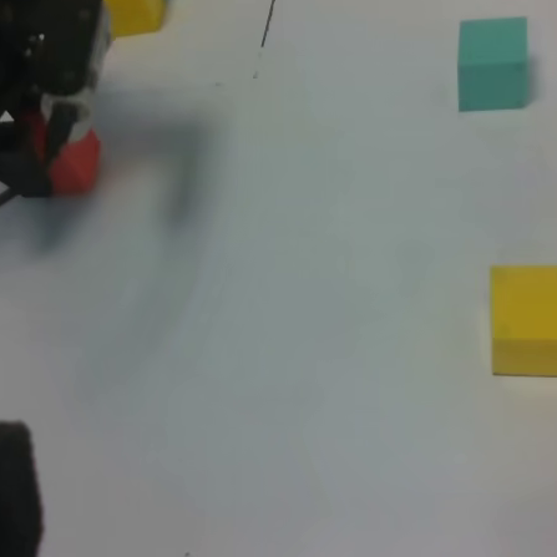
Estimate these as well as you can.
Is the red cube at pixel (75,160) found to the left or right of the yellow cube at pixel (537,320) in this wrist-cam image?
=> left
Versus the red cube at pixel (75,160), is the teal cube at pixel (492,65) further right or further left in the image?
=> right
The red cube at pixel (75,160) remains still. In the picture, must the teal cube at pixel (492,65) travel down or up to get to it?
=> down
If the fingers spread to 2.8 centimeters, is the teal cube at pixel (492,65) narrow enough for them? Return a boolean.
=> false
